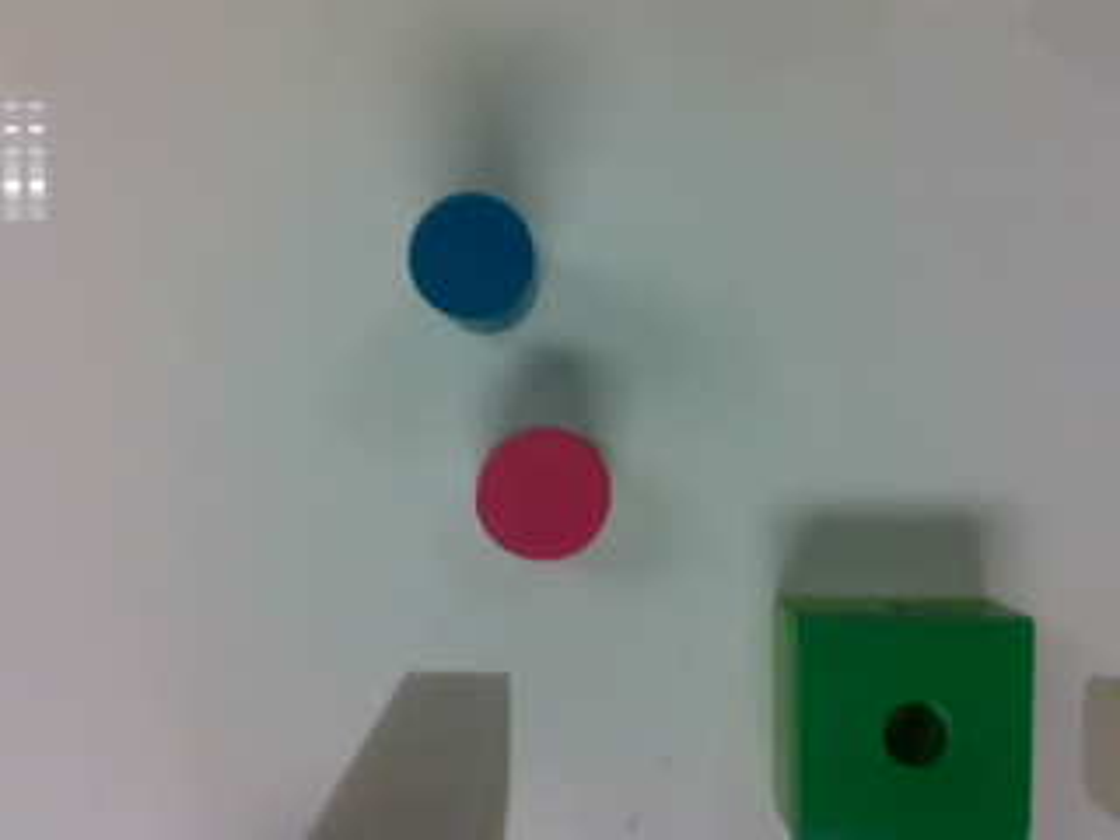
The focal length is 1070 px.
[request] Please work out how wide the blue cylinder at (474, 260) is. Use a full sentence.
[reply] The real width of the blue cylinder at (474, 260) is roughly 1.1 inches.
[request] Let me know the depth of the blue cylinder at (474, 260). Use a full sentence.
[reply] The camera is separated from the blue cylinder at (474, 260) by 9.5 inches.
